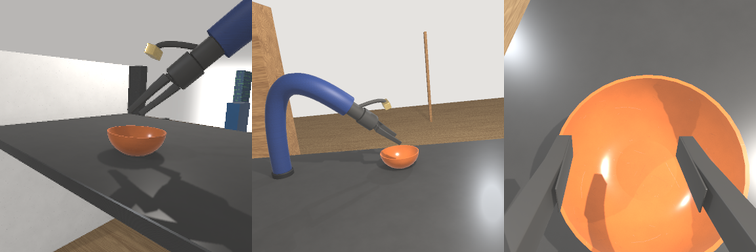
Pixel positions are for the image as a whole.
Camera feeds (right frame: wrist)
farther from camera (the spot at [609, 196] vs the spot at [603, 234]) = spot at [609, 196]
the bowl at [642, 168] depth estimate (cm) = 23.7
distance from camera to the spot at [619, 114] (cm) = 23.8
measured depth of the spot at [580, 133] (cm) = 22.0
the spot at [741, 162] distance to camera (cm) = 18.3
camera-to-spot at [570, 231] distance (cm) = 22.8
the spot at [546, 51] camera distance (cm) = 29.6
